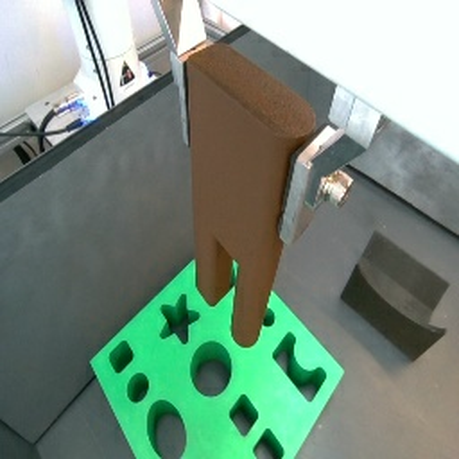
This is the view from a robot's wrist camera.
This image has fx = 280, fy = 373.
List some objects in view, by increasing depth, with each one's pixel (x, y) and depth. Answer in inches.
- green shape sorting board: [278, 388], 13.5 in
- dark gray curved block: [391, 289], 17.8 in

